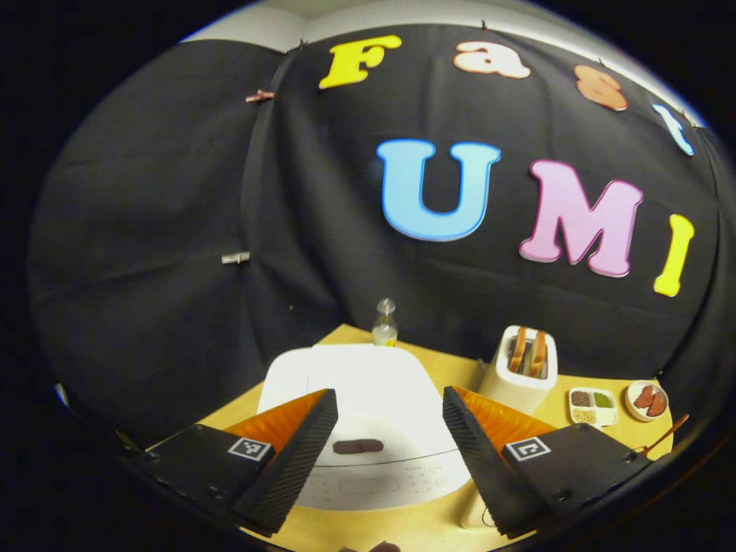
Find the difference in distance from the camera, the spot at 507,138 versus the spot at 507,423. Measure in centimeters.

approximately 36.5 cm

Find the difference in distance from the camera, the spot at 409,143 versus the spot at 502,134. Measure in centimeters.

approximately 11.8 cm

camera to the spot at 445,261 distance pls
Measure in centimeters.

approximately 60.7 cm

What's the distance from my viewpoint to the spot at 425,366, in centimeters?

approximately 57.0 cm

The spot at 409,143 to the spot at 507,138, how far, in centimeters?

approximately 26.5 cm

